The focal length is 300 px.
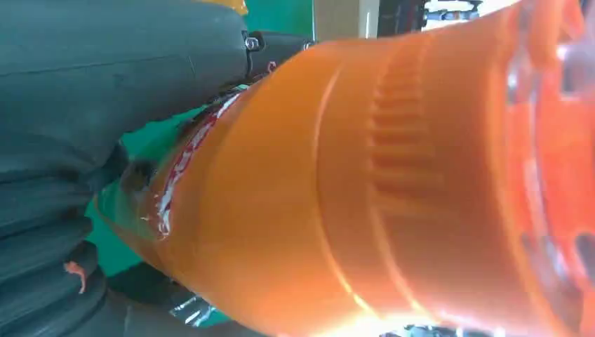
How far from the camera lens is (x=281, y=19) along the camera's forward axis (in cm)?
60.8

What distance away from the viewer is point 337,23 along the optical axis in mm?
744

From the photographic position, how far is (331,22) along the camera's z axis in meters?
0.75
